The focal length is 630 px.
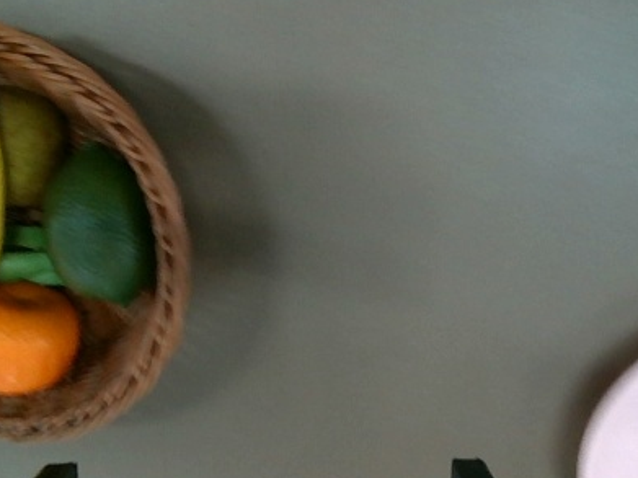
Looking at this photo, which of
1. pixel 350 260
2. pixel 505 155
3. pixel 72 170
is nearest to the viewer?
pixel 72 170

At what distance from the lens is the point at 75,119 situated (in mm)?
378

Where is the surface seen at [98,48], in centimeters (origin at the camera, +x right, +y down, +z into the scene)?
(-13.5, -11.7, 38.5)

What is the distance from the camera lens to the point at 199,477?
44.7cm

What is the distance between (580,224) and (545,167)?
0.130 feet

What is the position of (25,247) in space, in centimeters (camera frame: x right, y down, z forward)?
(-17.9, 0.5, 38.1)

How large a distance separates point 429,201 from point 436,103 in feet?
0.188

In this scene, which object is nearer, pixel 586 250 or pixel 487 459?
pixel 586 250

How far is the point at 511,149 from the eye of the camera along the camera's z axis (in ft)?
1.203

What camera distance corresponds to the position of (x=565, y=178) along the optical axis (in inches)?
14.43

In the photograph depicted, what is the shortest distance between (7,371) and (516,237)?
30.6 centimetres

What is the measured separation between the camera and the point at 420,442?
16.43 inches

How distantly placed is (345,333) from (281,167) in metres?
0.114

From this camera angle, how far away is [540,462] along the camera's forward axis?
40.8 cm

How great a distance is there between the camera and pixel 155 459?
1.469ft

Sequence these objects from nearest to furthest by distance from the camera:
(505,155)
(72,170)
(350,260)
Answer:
1. (72,170)
2. (505,155)
3. (350,260)

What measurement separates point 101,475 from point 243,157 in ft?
0.853

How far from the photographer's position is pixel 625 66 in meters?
0.349

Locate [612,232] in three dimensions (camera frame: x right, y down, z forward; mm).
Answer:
(171, -4, 370)

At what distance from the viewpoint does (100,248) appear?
1.086 ft

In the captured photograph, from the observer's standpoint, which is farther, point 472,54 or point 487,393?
point 487,393

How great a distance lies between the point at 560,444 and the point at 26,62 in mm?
388
